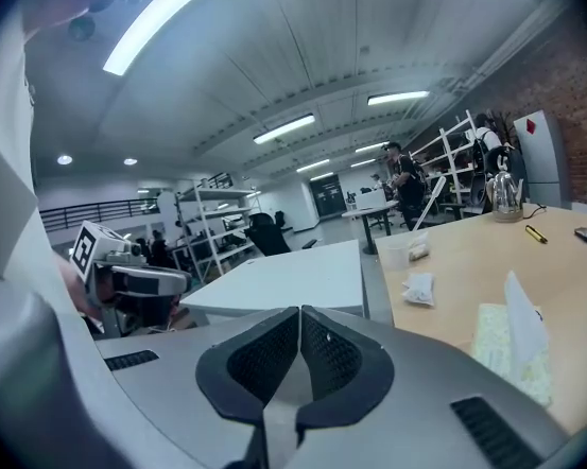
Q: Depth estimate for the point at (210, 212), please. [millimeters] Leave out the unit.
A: 2556
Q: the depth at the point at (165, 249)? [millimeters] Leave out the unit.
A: 3131
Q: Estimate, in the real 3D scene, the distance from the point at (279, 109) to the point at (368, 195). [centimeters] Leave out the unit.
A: 202.6
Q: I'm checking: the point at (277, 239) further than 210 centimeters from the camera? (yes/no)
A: no
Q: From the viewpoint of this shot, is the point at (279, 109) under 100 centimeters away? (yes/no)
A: no
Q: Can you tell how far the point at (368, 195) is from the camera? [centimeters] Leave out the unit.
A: 225.3
